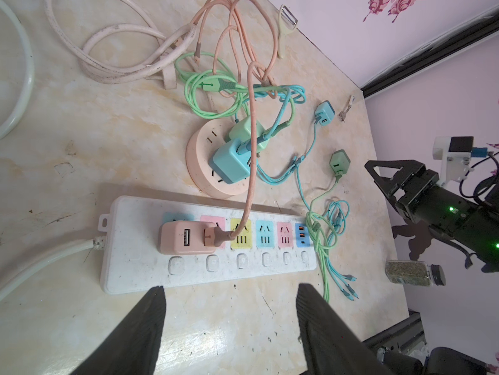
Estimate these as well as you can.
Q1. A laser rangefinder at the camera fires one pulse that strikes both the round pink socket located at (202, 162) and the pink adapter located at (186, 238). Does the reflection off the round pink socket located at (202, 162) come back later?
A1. yes

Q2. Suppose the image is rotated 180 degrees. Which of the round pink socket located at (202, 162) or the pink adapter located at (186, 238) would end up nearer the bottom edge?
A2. the round pink socket

